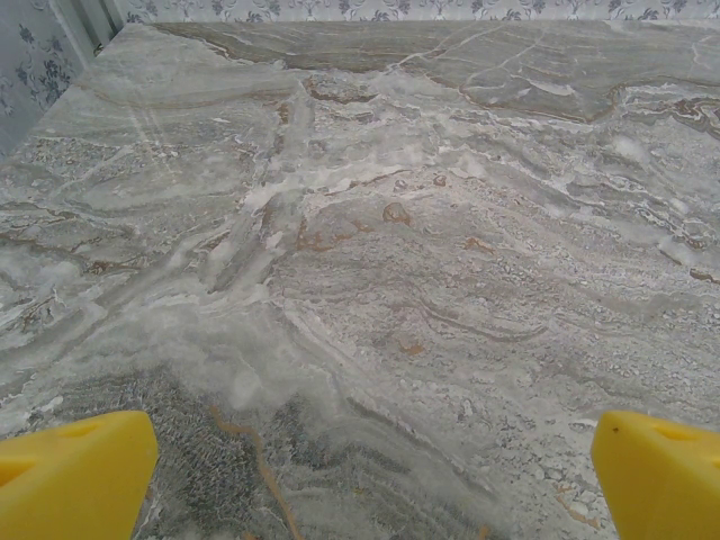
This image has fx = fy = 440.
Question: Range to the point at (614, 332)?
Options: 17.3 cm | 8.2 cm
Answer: 17.3 cm

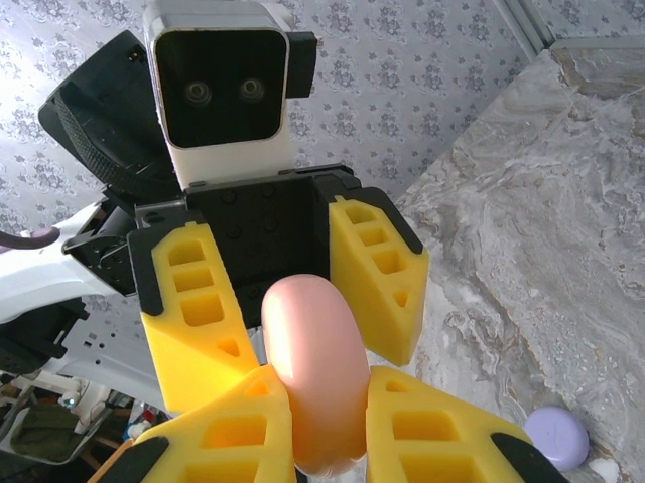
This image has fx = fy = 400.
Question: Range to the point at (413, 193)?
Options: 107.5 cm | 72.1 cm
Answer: 72.1 cm

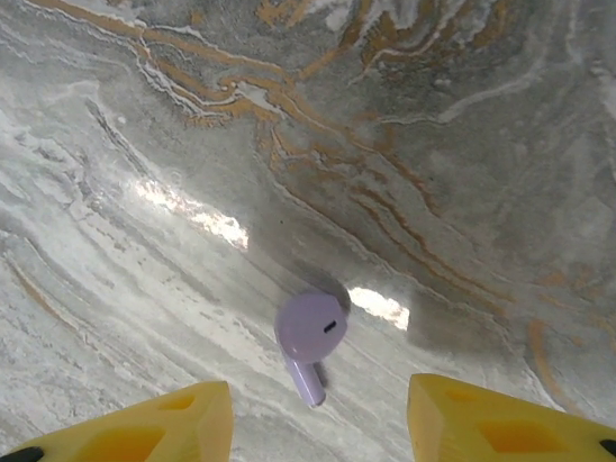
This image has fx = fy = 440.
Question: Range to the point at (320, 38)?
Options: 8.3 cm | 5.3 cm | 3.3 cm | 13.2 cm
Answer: 8.3 cm

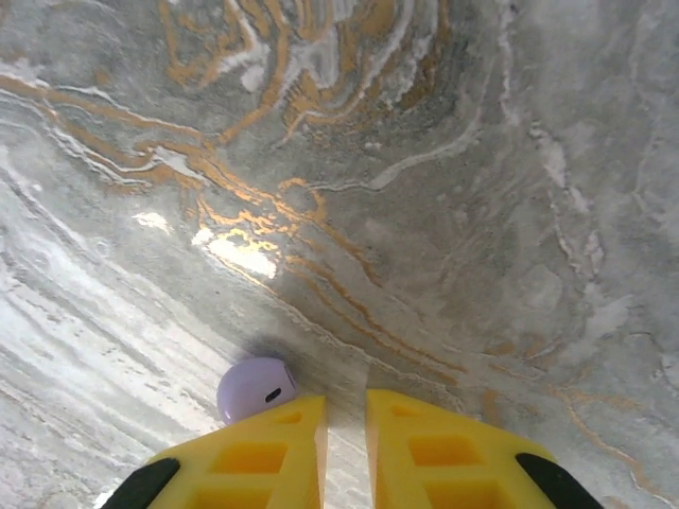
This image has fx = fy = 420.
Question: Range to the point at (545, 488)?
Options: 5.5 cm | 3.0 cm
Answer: 5.5 cm

